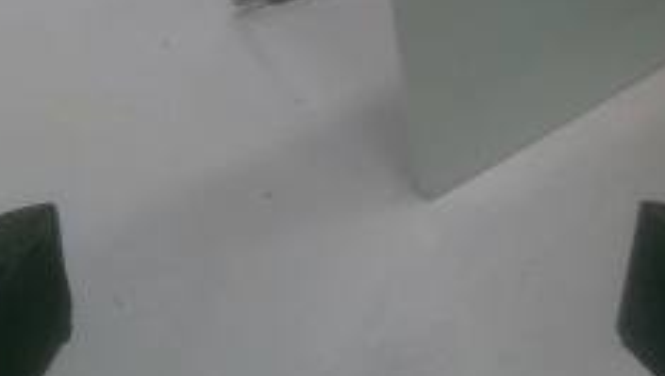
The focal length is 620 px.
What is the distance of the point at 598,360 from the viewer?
167 millimetres

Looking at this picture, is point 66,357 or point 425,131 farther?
point 425,131

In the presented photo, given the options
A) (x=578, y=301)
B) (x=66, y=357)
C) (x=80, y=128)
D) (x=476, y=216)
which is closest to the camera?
(x=66, y=357)

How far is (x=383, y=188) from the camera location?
0.210 meters

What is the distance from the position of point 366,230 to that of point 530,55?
0.084m

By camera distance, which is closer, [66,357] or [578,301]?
[66,357]

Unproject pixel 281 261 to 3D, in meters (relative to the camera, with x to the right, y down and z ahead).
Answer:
(-0.016, 0.022, 0.185)

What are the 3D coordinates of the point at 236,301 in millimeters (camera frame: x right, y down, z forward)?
(-28, 32, 174)

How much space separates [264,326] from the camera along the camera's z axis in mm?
169

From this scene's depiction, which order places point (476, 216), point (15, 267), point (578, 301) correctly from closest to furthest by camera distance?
1. point (15, 267)
2. point (578, 301)
3. point (476, 216)

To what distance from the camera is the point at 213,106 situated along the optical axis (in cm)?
23.9

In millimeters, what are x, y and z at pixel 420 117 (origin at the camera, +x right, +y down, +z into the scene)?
(27, -22, 192)

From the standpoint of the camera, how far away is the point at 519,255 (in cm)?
19.2

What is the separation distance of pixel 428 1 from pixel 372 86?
0.073 meters

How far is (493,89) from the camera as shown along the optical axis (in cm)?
20.8

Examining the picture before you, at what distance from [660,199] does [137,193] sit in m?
0.174

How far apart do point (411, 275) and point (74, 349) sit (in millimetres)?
97

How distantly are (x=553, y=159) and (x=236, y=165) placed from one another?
0.112 m

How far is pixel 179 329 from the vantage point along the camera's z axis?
16.6cm

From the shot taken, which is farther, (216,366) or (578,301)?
(578,301)

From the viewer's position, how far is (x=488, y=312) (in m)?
0.177

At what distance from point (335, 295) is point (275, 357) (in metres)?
0.026

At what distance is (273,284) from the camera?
0.588ft
